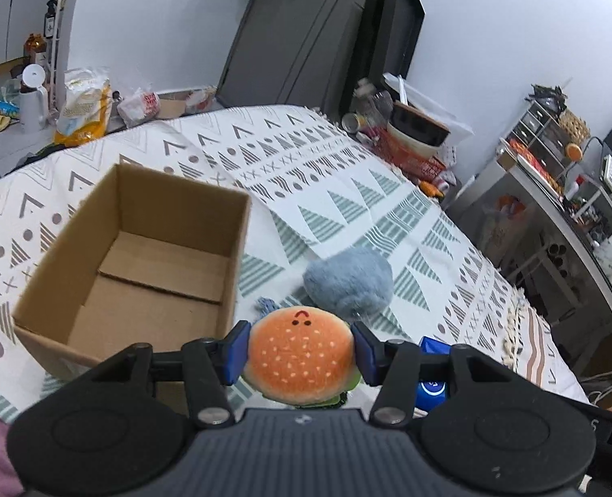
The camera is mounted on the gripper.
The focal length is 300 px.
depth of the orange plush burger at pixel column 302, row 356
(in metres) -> 0.114
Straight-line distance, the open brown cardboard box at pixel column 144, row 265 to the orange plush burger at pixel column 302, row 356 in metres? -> 0.261
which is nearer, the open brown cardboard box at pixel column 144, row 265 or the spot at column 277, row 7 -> open brown cardboard box at pixel column 144, row 265
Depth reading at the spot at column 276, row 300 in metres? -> 0.343
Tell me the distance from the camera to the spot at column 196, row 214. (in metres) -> 0.311
